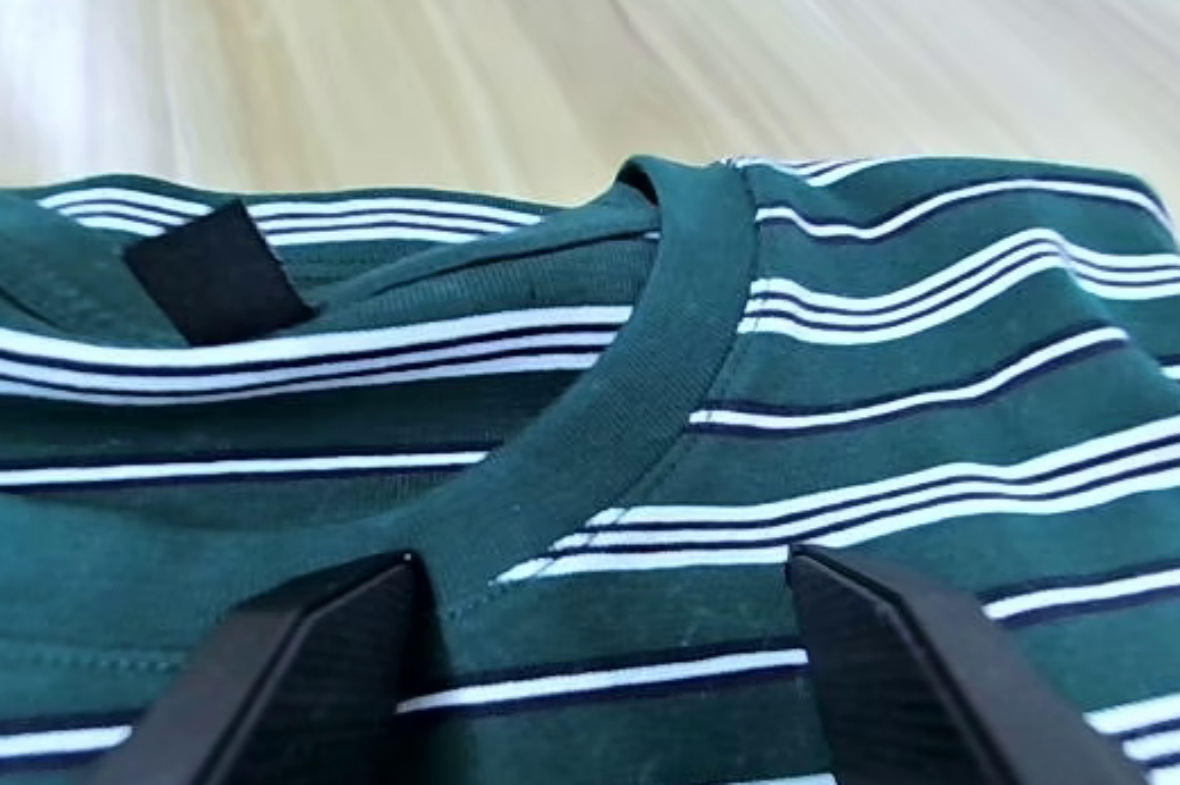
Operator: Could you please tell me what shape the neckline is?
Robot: Round and curved
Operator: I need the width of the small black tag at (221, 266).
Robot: 1.9 centimeters
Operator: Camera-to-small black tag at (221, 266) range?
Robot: 10.9 centimeters
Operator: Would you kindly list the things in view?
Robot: Striped shirt, black tag, gripper jaws, wood-grain surface
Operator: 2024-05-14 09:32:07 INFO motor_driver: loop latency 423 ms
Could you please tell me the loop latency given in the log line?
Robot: The loop latency in the log line is 423 ms.
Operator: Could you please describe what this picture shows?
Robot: A green shirt with white and dark stripes lies on a light wood-grain surface, with two black gripper jaws in front of it.
